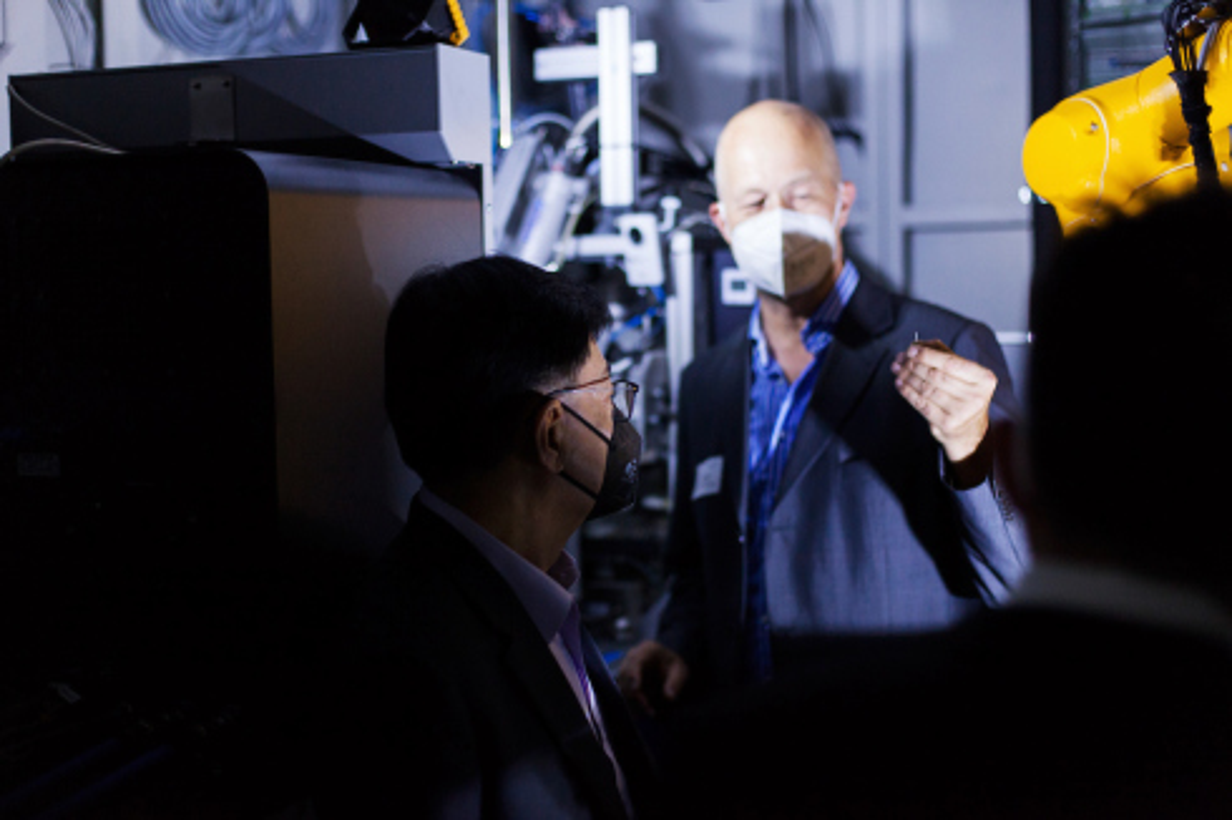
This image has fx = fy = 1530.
So which is further, the eyeglasses at (617, 393) or the blue patterned shirt at (775, 448)?
Answer:
I'd go with the blue patterned shirt.
Is the breadth of the white kn95 mask at (785, 247) smaller than 0.6 feet? True or false?
Answer:
True.
